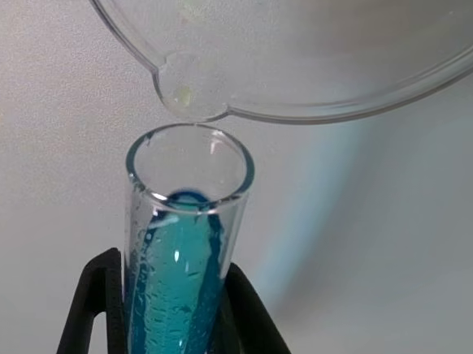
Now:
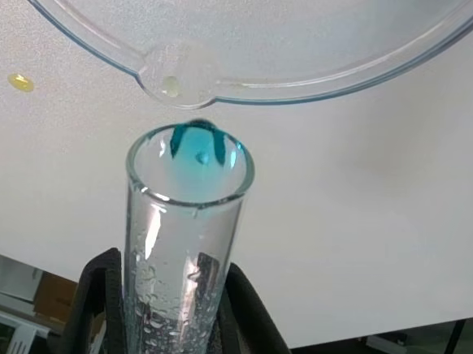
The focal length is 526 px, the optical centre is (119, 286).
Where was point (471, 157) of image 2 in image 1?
[410, 254]
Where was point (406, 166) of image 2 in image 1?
[350, 259]
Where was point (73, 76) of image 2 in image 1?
[45, 117]
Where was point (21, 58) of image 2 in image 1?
out of view
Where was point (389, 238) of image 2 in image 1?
[317, 340]
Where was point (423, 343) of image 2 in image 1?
out of view
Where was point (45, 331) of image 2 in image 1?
out of view
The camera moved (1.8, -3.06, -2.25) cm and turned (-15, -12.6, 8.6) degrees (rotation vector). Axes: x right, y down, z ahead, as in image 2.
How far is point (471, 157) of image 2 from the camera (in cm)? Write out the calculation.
Match in image 1: (410, 254)
Lens distortion: too large to triangulate
Depth by eye ≈ 16.9 cm
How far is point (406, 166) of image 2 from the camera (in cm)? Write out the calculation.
Match in image 1: (350, 259)
Lens distortion: small
Without the rotation = (350, 259) rotated by (15, 12.6, -8.6) degrees = (507, 49)
Shift in y = 49 − 166 = -117 px
Pixels from centre = 49 − 286 = -237 px
Depth = (focal length × move down − pixels from centre × move ahead) / shift = (526 × (-3.06) − (-237) × (-2.25)) / (-117) = (-1609.56 − 533.25) / (-117) = -2142.81 / (-117) = 18.3 cm
